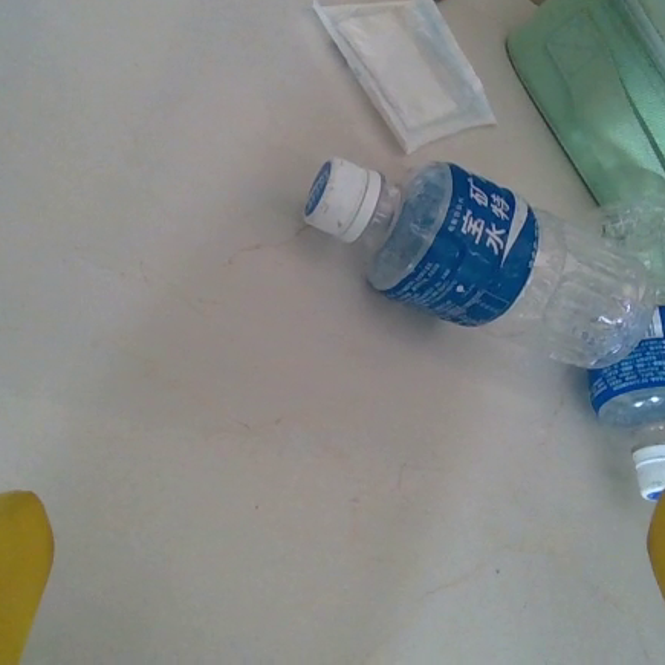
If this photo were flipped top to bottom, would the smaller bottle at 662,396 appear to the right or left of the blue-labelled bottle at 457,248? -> right
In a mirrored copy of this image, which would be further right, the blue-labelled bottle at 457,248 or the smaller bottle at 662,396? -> the blue-labelled bottle
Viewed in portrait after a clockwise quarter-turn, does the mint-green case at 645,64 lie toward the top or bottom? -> bottom
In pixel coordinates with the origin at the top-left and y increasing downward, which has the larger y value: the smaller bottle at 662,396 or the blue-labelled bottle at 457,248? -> the smaller bottle
